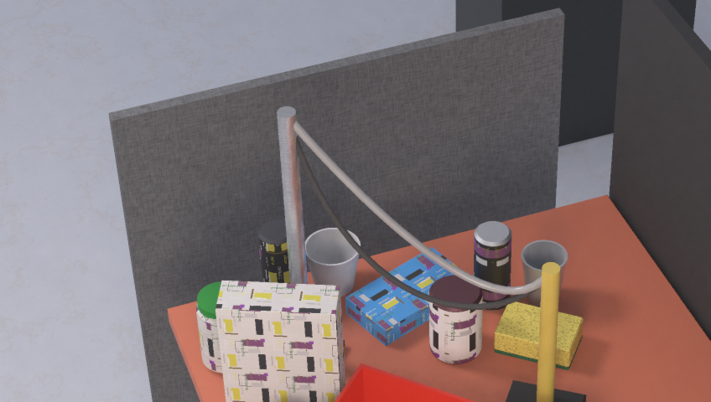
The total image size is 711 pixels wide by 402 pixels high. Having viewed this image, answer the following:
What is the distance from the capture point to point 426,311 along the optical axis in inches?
105.10

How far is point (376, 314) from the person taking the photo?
8.698 feet

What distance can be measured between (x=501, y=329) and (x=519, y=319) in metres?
0.032

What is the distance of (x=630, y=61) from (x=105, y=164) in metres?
1.777

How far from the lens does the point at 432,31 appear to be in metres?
4.530

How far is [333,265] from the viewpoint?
2671 millimetres

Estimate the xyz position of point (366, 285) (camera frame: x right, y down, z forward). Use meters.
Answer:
(0.016, 0.122, 2.698)

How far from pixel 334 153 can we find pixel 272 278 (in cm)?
32.3

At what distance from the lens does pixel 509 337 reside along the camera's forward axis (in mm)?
2601

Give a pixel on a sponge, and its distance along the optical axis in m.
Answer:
(525, 334), 2.601 m

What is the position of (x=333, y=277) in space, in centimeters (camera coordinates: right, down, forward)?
(-3.2, 11.1, 269.2)

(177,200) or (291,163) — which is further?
(177,200)

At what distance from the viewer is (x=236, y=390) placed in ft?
8.277

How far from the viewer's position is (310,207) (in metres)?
2.975

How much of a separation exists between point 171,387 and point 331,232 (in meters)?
0.543

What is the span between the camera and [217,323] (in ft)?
8.013

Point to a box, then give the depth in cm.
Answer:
(393, 303), 266.7 cm

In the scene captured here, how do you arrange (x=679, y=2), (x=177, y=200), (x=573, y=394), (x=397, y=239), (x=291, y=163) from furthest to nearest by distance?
(x=679, y=2) > (x=397, y=239) > (x=177, y=200) > (x=573, y=394) > (x=291, y=163)

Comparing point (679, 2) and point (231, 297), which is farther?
point (679, 2)
